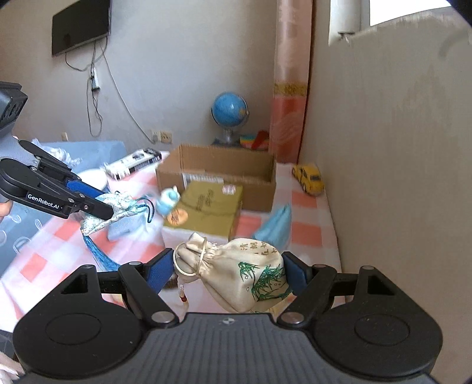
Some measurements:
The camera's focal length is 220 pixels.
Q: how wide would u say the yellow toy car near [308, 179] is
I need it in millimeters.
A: 56mm.
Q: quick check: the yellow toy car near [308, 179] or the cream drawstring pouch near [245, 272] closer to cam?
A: The cream drawstring pouch.
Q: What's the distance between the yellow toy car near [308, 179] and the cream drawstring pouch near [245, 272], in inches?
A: 15.7in.
